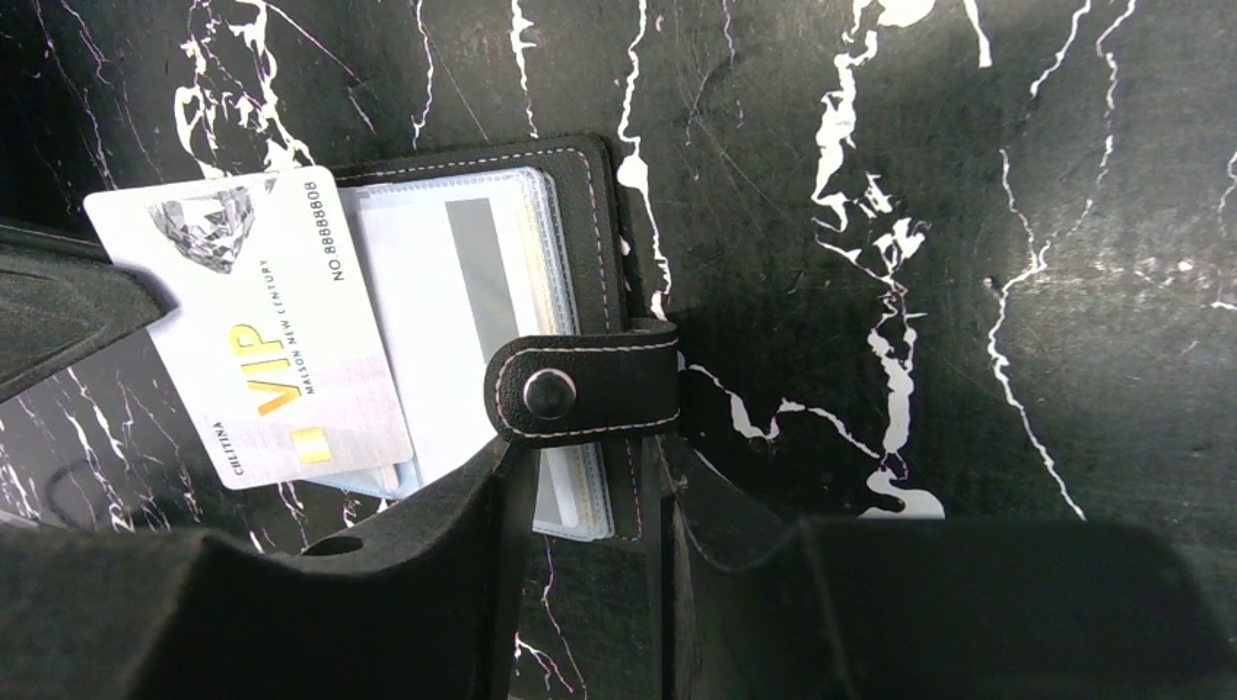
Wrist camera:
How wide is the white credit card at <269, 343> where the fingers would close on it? 0.055 m
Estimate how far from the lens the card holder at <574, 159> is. 0.131 m
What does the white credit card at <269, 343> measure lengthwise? 0.081 m
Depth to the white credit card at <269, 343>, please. 0.160 m
